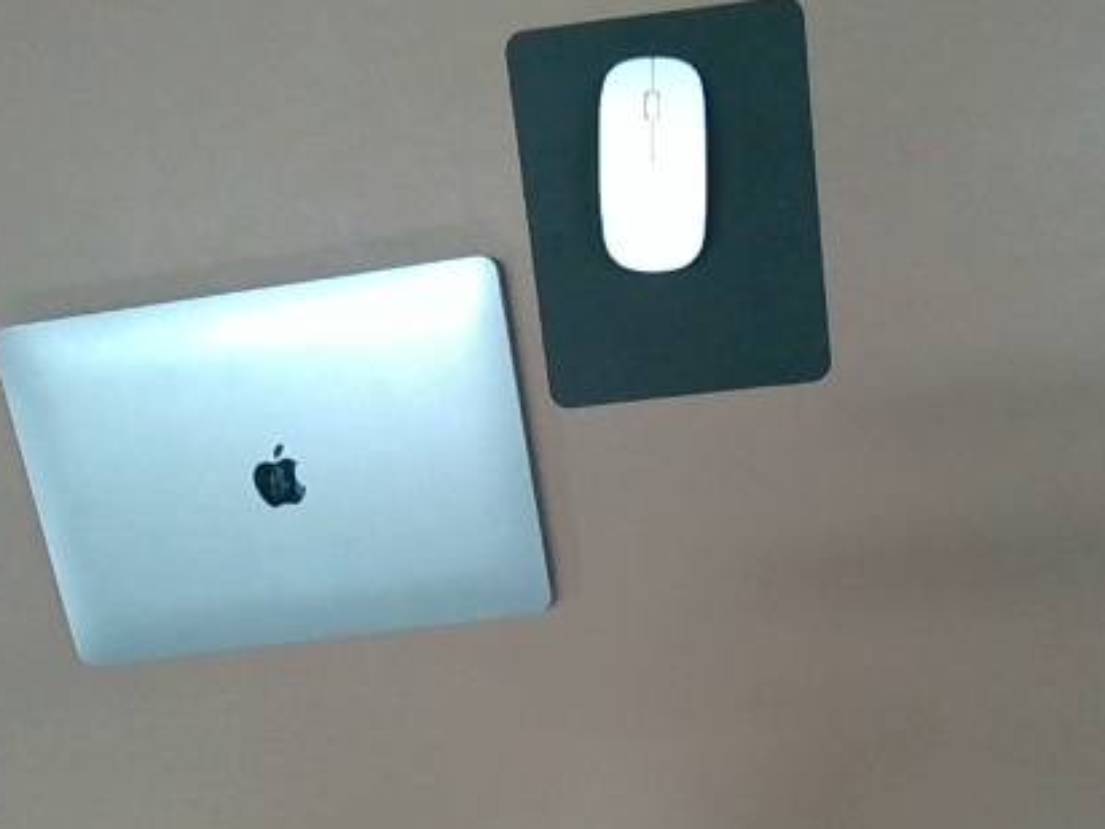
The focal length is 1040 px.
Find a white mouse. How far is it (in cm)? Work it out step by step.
Pixel: (653, 146)
Edge pixels: (653, 57), (653, 272)
Size in the image = 272 − 57 = 215 px
True size ≈ 11.3 cm
Depth = focal length × true size / size in the image = 1040 × 11.3 / 215 = 54.7 cm
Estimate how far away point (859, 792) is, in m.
0.67
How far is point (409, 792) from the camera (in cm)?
67.5
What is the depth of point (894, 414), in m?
0.61
